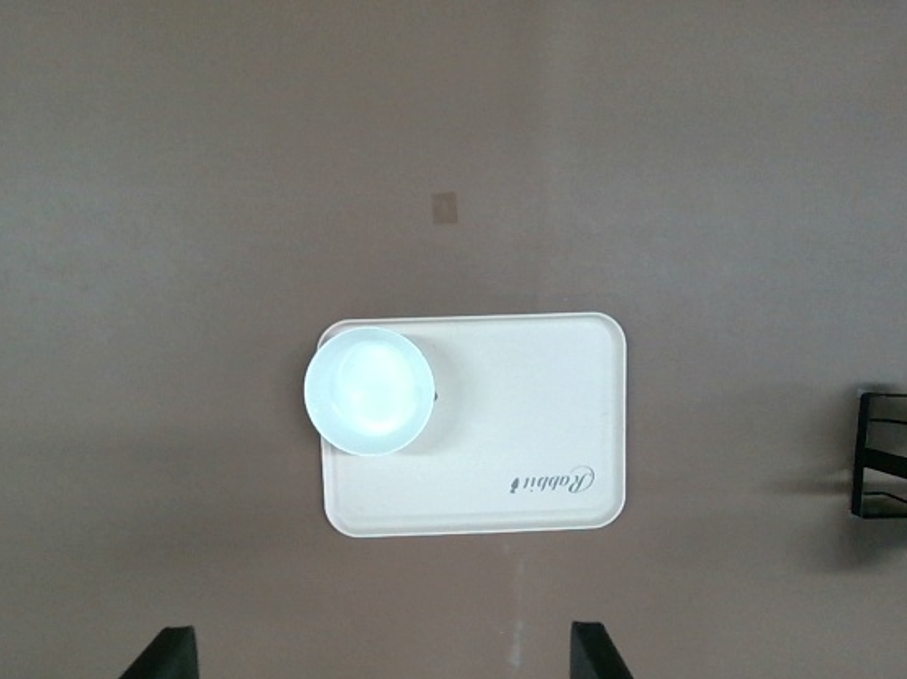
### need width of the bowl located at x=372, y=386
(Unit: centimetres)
Approx. 12.1 centimetres.

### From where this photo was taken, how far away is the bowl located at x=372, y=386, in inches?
Approx. 24.2 inches.

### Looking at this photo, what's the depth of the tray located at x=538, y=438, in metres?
Approx. 0.640 metres.

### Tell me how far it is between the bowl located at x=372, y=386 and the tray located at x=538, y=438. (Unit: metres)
Approx. 0.176 metres.

